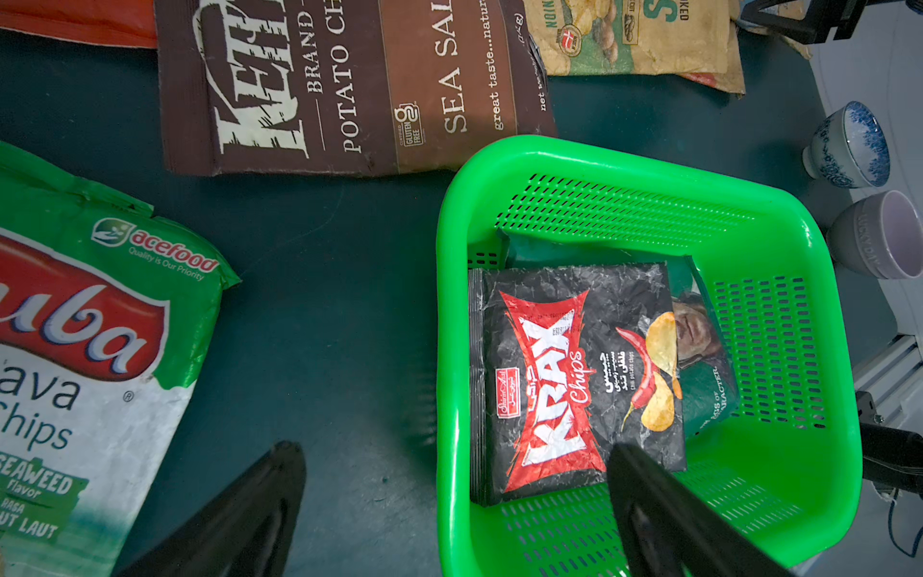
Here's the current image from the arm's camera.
Estimate the camera's range to the green basket at (777, 463). Roughly is fine.
Close to 29 centimetres.
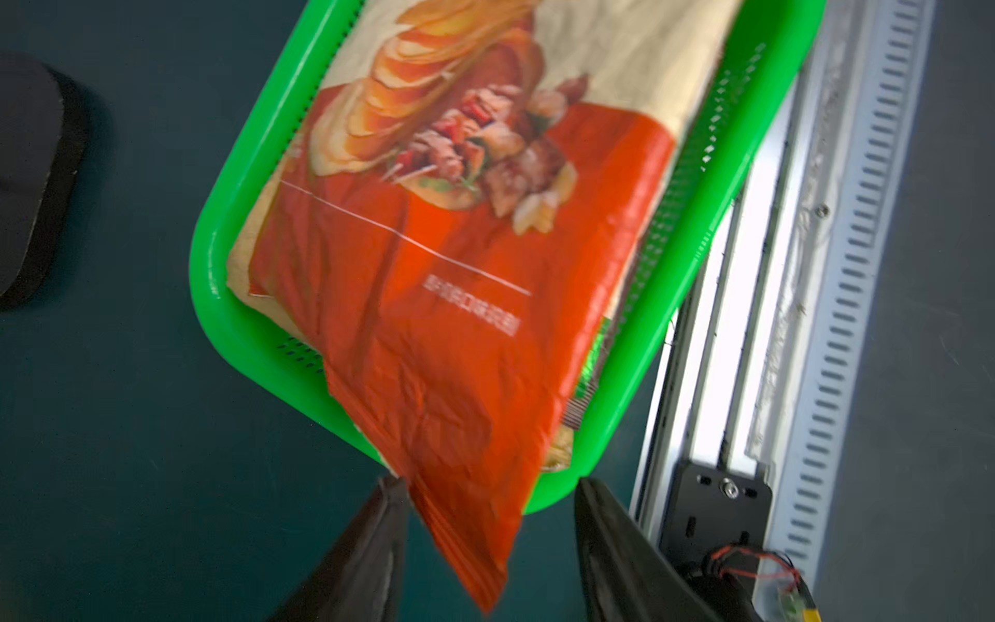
Estimate the camera's range to the basket at (775, 27). Roughly is fine.
Close to 20 centimetres.
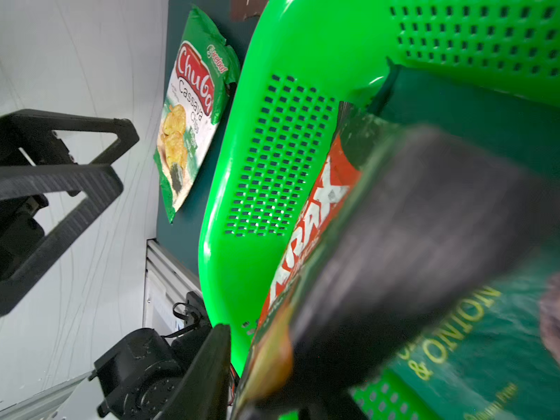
Estimate the camera's range to the green basket at (511, 47). Roughly is fine.
Close to 12 centimetres.
